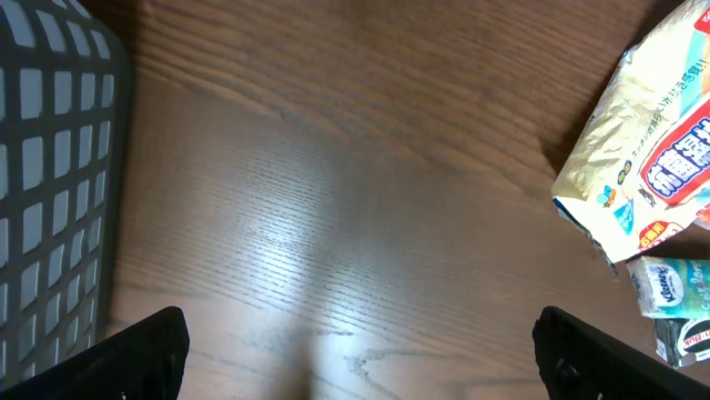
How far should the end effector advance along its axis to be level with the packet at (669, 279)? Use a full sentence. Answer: The forward offset of the packet at (669, 279) from the gripper's fingertips along the tool axis is 7.2 in.
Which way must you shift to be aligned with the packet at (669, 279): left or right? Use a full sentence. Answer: With the gripper as reference, the packet at (669, 279) sits to the right.
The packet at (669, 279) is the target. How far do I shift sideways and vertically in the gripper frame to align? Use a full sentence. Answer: To line the gripper up with the packet at (669, 279) in its own frame, it should move 10.9 in to the right and 5.1 in down.
